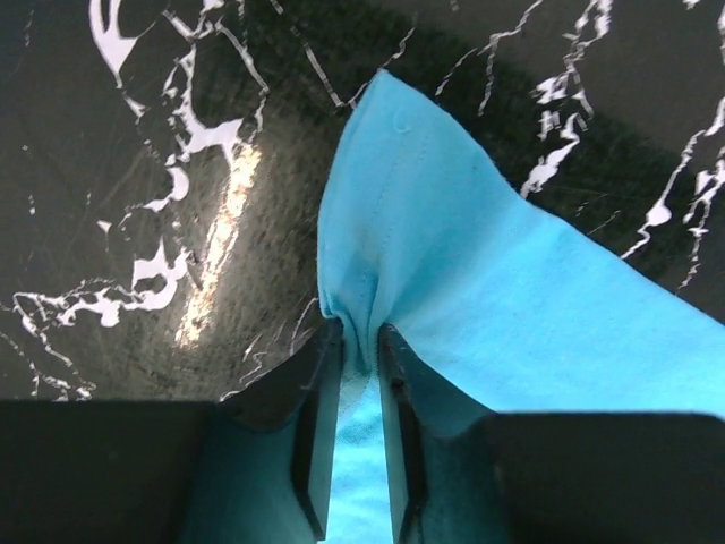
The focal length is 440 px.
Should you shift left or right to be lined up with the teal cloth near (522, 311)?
right
